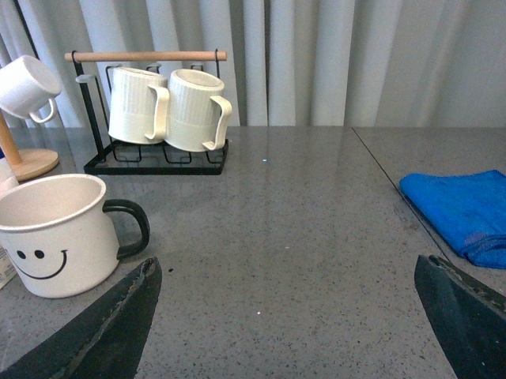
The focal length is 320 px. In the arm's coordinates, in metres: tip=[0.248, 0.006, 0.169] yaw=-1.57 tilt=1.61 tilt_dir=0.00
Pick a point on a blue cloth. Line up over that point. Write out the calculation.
Blue cloth: pixel (464, 207)
Spot straight below the gripper: below the image
Error right in the image: about 0.245 m
Error up in the image: about 0.255 m
Image right, in the arm's axes = (cos(yaw), sin(yaw)) = (cos(-1.57), sin(-1.57)) = (0.001, -1.000)
Image up, in the arm's axes = (-sin(yaw), cos(yaw)) = (1.000, 0.001)
Move = error right * image right + error up * image up = 0.245 * (0.001, -1.000) + 0.255 * (1.000, 0.001) = (0.255, -0.245) m
New position = tip + move = (0.248, 0.006) + (0.255, -0.245) = (0.503, -0.239) m
Length of the move = sqrt(0.255^2 + (-0.245)^2) = 0.354 m
Lined up to begin with (within 0.02 m)? 0.354 >= 0.02, so no
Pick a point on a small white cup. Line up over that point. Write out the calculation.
Small white cup: pixel (139, 99)
Spot straight below the gripper: below the image
Error right in the image: about -0.170 m
Error up in the image: about 0.367 m
Image right, in the arm's axes = (cos(yaw), sin(yaw)) = (cos(-1.57), sin(-1.57)) = (0.001, -1.000)
Image up, in the arm's axes = (-sin(yaw), cos(yaw)) = (1.000, 0.001)
Move = error right * image right + error up * image up = -0.170 * (0.001, -1.000) + 0.367 * (1.000, 0.001) = (0.367, 0.170) m
New position = tip + move = (0.248, 0.006) + (0.367, 0.170) = (0.615, 0.176) m
Length of the move = sqrt(0.367^2 + 0.170^2) = 0.404 m
Lined up to begin with (within 0.02 m)? 0.404 >= 0.02, so no
